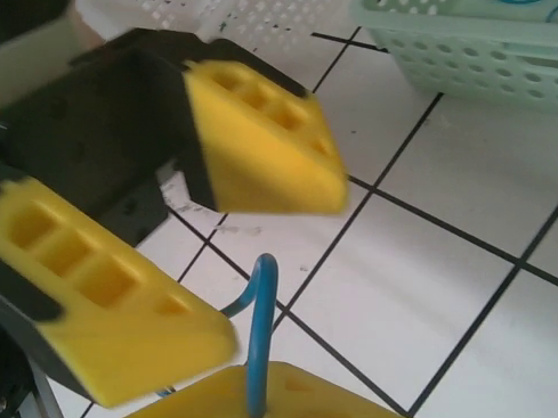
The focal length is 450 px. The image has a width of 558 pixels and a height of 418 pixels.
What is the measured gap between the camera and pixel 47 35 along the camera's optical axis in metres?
0.130

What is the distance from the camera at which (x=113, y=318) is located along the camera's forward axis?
8.8cm

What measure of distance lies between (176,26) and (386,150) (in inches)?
12.89

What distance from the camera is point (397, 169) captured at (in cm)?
30.2

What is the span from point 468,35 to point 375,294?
5.78 inches

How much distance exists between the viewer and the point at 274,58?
14.85 inches

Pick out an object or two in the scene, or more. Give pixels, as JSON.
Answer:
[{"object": "blue cable", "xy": [260, 324]}]

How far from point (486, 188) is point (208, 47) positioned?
18.9 cm

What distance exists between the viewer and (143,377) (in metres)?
0.095

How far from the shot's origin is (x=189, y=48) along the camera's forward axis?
0.148 m

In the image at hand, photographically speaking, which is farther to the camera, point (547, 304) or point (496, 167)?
point (496, 167)

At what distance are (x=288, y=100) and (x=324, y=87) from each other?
0.784ft

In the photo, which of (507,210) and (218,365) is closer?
(218,365)

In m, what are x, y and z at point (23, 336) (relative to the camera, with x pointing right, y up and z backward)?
(-0.058, -0.029, -0.096)

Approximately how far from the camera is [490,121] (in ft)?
0.928

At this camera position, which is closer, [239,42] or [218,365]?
[218,365]

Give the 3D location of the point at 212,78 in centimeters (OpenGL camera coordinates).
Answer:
(-2.1, 4.1, -14.1)

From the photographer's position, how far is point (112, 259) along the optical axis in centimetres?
9.6
